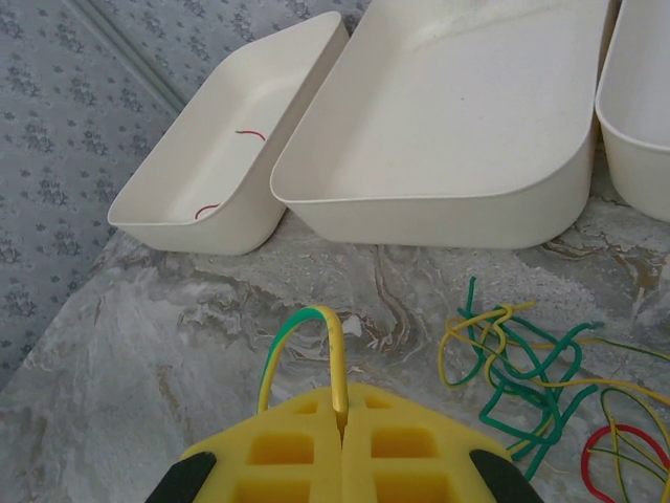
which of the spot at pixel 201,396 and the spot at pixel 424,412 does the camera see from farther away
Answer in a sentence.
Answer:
From the camera's viewpoint, the farther of the spot at pixel 201,396 and the spot at pixel 424,412 is the spot at pixel 201,396.
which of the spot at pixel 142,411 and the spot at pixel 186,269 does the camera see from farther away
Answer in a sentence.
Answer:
From the camera's viewpoint, the farther of the spot at pixel 142,411 and the spot at pixel 186,269 is the spot at pixel 186,269.
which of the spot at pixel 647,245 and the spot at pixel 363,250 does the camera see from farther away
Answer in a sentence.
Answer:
From the camera's viewpoint, the farther of the spot at pixel 647,245 and the spot at pixel 363,250 is the spot at pixel 363,250.
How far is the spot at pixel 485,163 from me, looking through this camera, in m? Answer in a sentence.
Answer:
The distance from the camera to the spot at pixel 485,163 is 0.352m.
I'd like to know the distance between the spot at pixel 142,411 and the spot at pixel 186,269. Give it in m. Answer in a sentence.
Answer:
Measured point to point, the spot at pixel 142,411 and the spot at pixel 186,269 are 0.172m apart.
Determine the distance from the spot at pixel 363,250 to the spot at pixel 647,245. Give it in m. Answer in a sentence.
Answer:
The straight-line distance between the spot at pixel 363,250 and the spot at pixel 647,245 is 0.207m.
